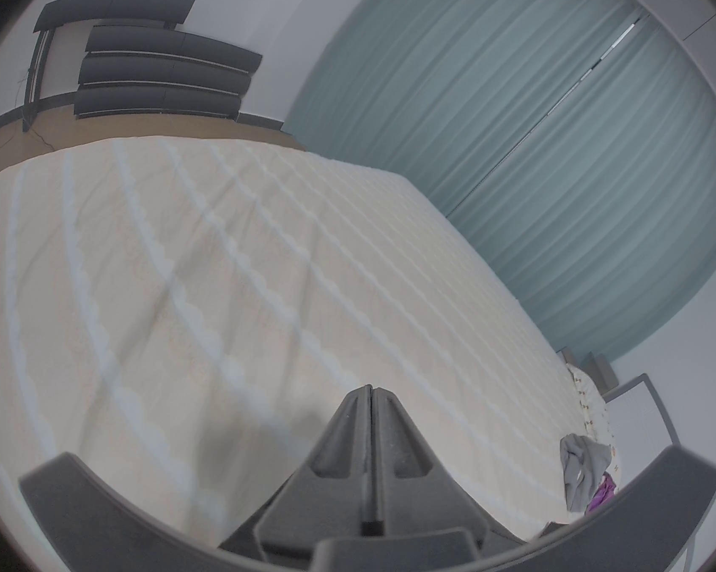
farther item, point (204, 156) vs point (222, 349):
point (204, 156)
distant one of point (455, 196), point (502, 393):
point (455, 196)
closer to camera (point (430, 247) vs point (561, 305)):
point (430, 247)
